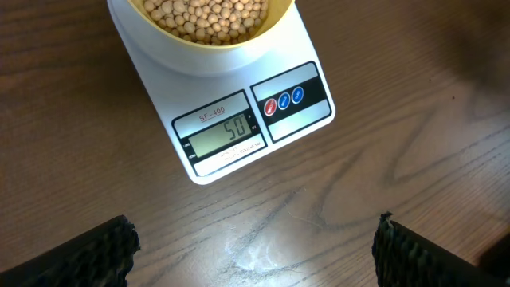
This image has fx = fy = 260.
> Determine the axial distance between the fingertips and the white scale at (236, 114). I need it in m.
About 0.142 meters.
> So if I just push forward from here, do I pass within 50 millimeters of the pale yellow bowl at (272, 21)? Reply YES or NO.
NO.
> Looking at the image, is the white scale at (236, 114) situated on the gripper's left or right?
Hmm, left.
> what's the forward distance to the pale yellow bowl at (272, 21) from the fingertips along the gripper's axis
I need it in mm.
Looks like 128 millimeters.
